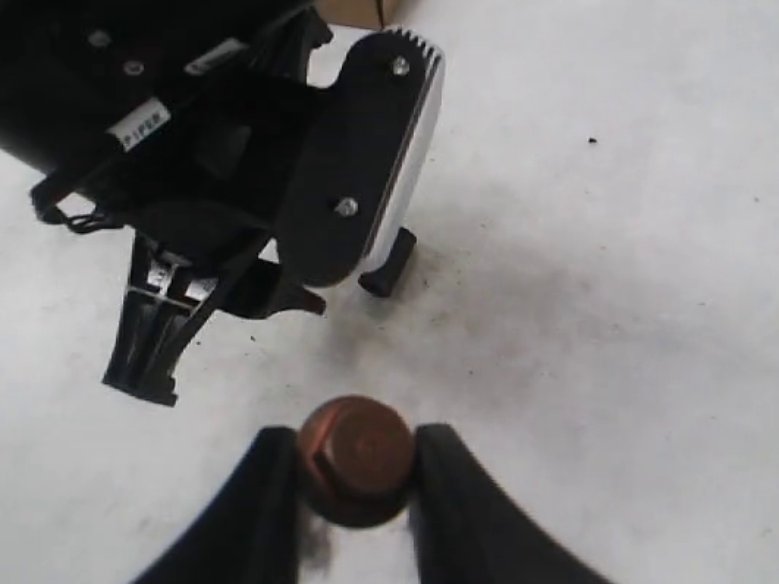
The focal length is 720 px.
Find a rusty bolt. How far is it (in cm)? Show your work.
Position in the image: (355, 442)
Opposite edges: (356, 396), (356, 527)
Size in pixels = 527 - 396 = 131 px
True size: about 1.9 cm
Distance = focal length * true size / size in pixels = 720 * 1.9 / 131 = 10.4 cm
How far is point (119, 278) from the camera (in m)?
0.402
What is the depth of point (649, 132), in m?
0.373
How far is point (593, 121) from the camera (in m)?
0.383
